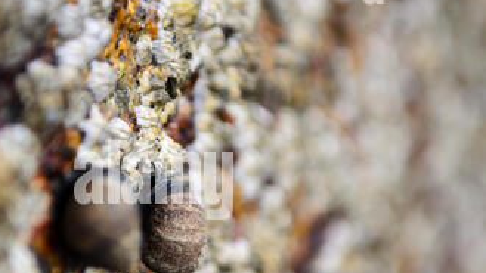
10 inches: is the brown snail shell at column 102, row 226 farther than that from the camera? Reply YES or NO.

NO

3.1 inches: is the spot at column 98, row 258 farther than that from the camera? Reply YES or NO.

YES

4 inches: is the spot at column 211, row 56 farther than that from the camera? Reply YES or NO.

YES

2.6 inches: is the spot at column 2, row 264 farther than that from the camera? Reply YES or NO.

YES

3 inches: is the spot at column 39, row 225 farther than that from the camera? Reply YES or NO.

YES

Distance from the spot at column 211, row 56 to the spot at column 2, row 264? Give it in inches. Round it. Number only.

2

